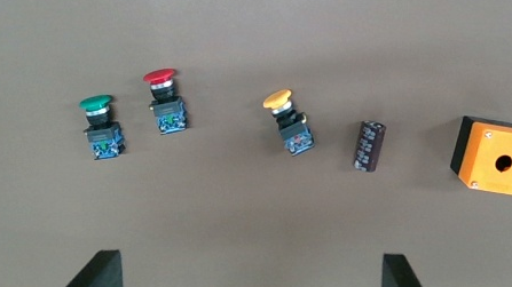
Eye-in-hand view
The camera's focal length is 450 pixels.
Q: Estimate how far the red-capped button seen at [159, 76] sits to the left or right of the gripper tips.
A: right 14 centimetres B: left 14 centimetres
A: B
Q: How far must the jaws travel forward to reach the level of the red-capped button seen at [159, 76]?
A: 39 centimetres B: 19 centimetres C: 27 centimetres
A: A
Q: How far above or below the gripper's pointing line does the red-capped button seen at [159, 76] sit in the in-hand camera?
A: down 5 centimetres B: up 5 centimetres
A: B
